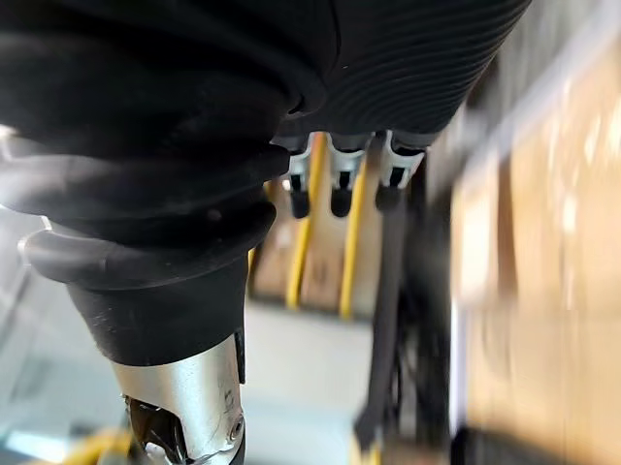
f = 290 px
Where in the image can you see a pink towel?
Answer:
The camera can't see the pink towel from here.
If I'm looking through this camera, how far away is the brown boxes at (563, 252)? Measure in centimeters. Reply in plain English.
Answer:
Looks like 29.0 cm.
